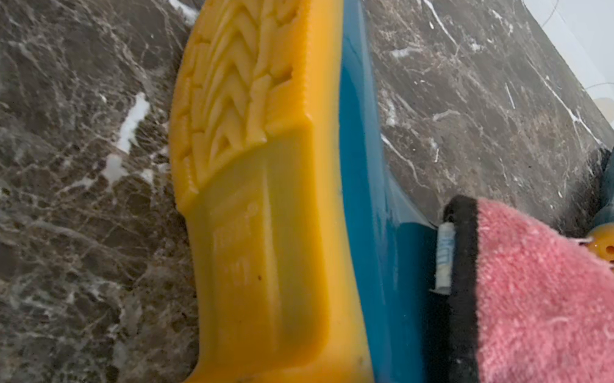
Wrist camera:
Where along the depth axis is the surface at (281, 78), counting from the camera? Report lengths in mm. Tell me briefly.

The surface at (281, 78) sits 110 millimetres from the camera.

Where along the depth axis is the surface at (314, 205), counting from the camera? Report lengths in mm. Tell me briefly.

The surface at (314, 205) sits 101 millimetres from the camera.

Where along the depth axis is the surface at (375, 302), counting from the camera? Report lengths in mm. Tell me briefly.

The surface at (375, 302) sits 107 millimetres from the camera.

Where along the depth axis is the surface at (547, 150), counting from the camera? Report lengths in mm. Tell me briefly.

The surface at (547, 150) sits 416 millimetres from the camera.

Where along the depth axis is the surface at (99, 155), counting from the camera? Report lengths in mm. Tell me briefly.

The surface at (99, 155) sits 151 millimetres from the camera.

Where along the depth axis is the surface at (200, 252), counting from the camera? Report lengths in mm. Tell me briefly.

The surface at (200, 252) sits 127 millimetres from the camera.

